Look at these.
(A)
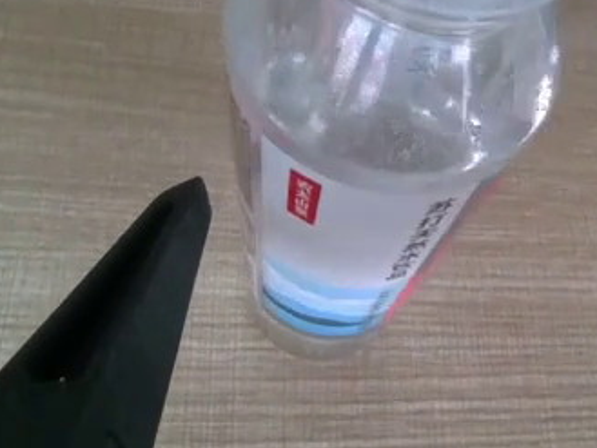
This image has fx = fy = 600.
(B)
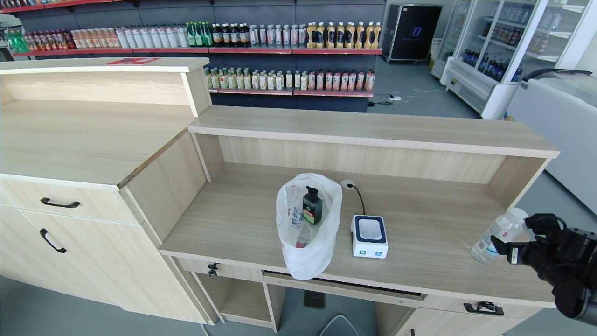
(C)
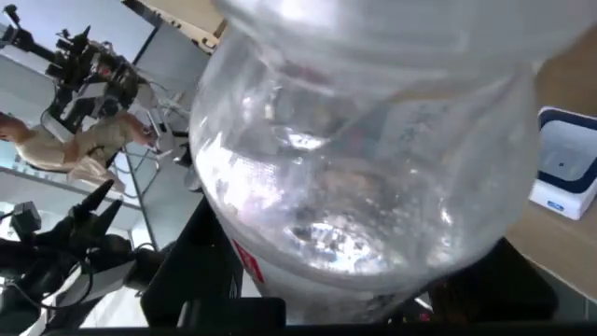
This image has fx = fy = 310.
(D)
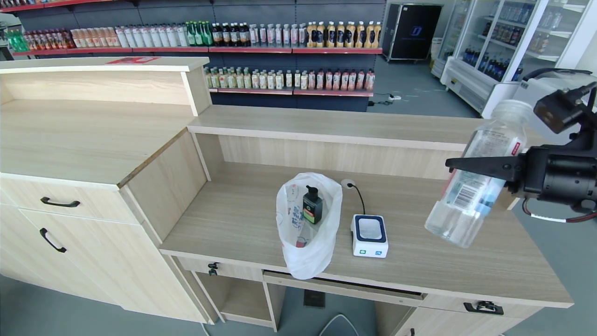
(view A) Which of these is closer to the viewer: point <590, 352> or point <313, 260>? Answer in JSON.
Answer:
{"result": "point <313, 260>"}
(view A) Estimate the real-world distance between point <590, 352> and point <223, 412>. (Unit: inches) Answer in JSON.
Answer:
{"result_in": 6.0}
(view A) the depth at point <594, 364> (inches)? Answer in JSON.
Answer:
{"result_in": 9.3}
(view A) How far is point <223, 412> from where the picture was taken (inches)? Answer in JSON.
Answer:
{"result_in": 8.8}
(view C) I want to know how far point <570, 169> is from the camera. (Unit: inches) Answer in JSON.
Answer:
{"result_in": 16.0}
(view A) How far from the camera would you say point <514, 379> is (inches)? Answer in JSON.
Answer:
{"result_in": 9.2}
